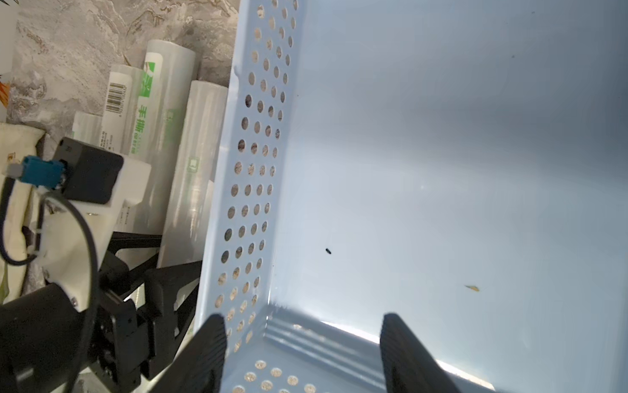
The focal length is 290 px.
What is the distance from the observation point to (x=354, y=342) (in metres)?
0.240

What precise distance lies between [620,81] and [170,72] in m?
0.340

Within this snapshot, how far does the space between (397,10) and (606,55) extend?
0.135 m

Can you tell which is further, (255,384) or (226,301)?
(255,384)

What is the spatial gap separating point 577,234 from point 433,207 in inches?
3.27

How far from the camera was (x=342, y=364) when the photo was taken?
9.63 inches

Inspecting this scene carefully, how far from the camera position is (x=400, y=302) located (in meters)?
0.226

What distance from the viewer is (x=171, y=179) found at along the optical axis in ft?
0.946

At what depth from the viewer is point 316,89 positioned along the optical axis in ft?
0.803

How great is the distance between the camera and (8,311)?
0.560 feet

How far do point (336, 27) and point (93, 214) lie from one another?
0.226 m

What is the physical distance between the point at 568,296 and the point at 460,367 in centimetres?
8.1

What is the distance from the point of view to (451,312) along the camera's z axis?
0.702ft

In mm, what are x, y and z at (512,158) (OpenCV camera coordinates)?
(134, -25, 196)

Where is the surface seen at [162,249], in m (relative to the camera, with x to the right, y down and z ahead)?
(-0.135, 0.043, 0.255)

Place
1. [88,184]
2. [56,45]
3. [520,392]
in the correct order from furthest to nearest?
[56,45], [520,392], [88,184]

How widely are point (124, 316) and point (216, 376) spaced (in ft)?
0.468

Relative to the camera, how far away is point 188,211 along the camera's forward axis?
261 millimetres

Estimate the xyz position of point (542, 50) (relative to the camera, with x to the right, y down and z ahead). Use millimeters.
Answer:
(153, -92, 188)

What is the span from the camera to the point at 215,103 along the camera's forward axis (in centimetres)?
25.0

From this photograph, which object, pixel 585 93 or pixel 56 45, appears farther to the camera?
pixel 56 45

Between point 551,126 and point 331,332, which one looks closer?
point 551,126

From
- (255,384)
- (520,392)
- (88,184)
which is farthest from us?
(255,384)
